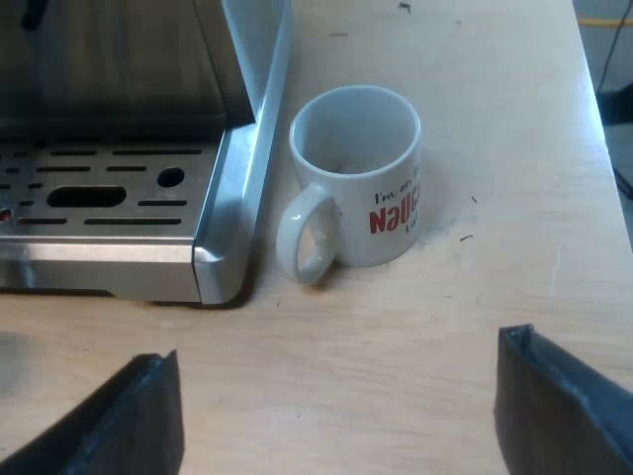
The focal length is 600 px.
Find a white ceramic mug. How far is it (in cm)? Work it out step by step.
Position in the image: (357, 134)
Endpoints: (347, 264), (351, 86)
Apparent size = √((351 − 347)² + (264 − 86)²) = 178 px
Actual size ≈ 12.2 cm
Depth = focal length × actual size ÷ apparent size = 600 × 12.2 ÷ 178 = 41.1 cm
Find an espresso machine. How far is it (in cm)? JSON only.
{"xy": [139, 104], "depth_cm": 45.2}
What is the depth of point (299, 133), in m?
0.390
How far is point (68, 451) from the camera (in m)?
0.075
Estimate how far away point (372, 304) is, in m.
0.415
